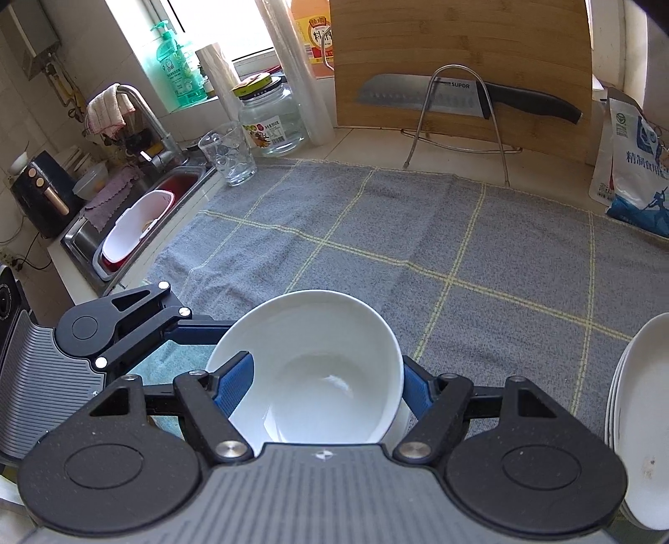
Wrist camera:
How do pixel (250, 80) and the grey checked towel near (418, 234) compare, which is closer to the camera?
grey checked towel near (418, 234)
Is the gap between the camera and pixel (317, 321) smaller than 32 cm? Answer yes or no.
Yes
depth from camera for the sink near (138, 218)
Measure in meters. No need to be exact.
0.65
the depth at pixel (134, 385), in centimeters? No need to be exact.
8
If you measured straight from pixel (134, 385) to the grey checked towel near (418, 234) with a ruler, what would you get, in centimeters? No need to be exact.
30
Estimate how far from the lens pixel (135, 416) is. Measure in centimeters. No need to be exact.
6
